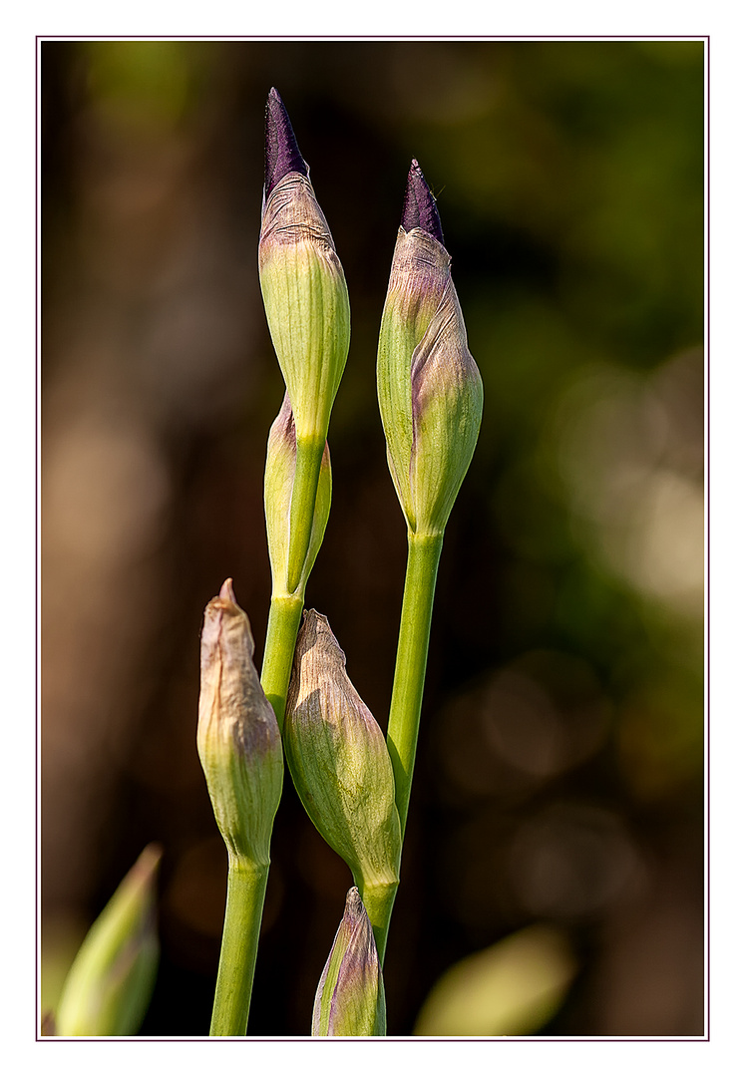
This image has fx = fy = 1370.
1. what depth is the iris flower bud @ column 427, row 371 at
0.228 m
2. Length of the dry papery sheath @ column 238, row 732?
0.042 m
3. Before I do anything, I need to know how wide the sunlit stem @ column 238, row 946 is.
0.005 m
